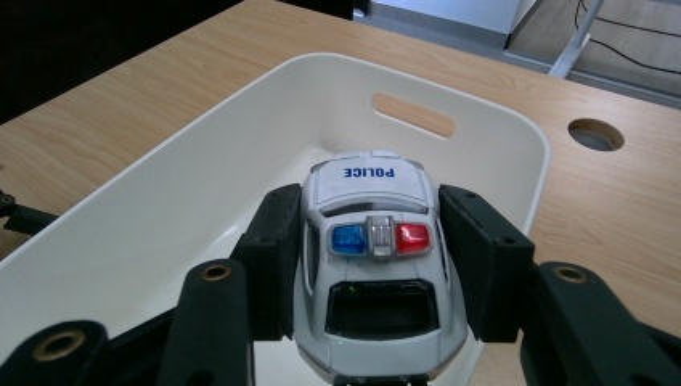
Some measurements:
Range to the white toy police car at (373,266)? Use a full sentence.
The distance between the camera and the white toy police car at (373,266) comes out to 8.1cm.

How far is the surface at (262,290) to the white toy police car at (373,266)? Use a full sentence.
A straight line from the surface at (262,290) to the white toy police car at (373,266) would be 2.6cm long.

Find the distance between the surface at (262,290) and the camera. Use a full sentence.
From the viewpoint of this photo, the surface at (262,290) is 7.5cm away.

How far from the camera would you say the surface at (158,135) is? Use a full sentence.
The surface at (158,135) has a depth from the camera of 36.3cm.

